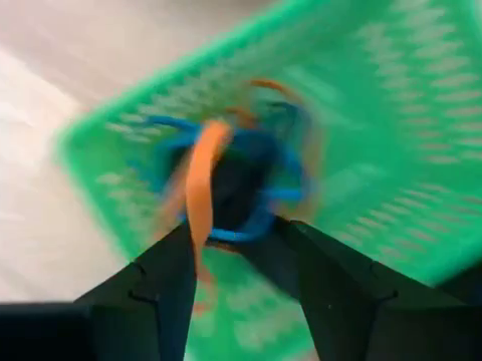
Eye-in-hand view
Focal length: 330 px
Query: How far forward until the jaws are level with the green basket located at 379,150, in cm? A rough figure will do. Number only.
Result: 7
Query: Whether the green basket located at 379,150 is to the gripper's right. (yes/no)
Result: yes
